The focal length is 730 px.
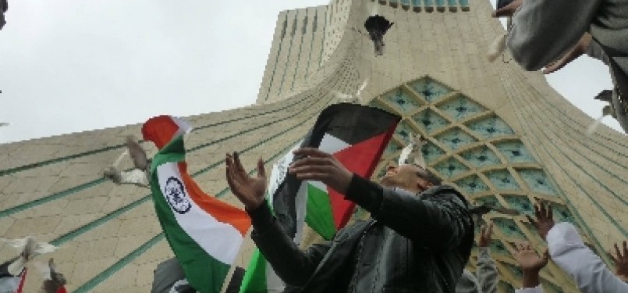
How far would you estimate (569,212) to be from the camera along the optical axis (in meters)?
6.25

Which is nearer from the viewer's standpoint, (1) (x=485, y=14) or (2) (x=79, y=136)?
(2) (x=79, y=136)

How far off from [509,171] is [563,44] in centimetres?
598

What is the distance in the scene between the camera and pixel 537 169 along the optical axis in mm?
6820

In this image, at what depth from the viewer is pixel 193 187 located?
9.64ft

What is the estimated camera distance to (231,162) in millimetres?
1506

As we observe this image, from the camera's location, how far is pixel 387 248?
1404mm

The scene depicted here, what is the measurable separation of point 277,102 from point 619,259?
484 cm

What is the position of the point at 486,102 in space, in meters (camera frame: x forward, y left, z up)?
(7.71, -1.82, 0.46)

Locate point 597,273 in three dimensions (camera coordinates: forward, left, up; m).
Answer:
(1.88, -0.73, -0.33)

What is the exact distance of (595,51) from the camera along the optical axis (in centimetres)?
124

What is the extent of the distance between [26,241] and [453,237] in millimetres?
2082

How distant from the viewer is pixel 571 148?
22.9 feet

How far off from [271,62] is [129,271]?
9288mm

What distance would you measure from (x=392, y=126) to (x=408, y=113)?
5164 millimetres

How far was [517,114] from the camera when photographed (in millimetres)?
7457

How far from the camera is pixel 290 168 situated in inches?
53.6

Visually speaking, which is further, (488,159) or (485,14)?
(485,14)

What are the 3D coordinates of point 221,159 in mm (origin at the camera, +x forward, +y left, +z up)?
(5230, 659, -89)

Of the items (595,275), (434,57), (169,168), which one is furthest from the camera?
(434,57)

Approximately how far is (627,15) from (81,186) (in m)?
3.72

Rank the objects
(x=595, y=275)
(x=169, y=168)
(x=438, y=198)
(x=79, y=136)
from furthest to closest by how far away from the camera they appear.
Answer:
1. (x=79, y=136)
2. (x=169, y=168)
3. (x=595, y=275)
4. (x=438, y=198)

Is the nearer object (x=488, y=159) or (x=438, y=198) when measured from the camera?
(x=438, y=198)
